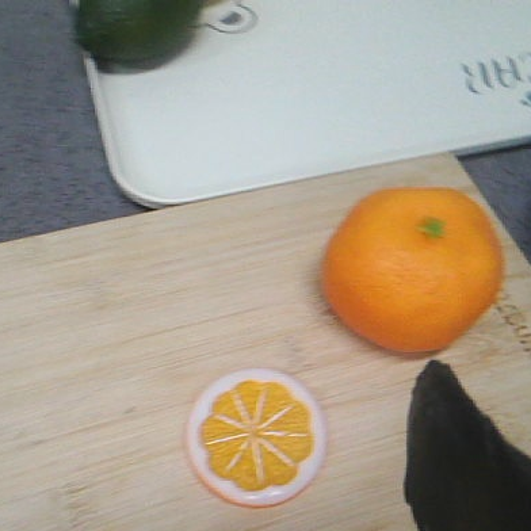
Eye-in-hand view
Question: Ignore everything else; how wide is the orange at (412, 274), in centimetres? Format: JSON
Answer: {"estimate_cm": 6.8}

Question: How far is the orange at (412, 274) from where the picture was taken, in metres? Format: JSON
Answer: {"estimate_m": 0.266}

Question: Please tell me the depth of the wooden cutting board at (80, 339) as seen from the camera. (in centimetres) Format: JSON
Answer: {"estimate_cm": 29.9}

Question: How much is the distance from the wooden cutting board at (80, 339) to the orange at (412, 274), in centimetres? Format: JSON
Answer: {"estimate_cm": 14.6}

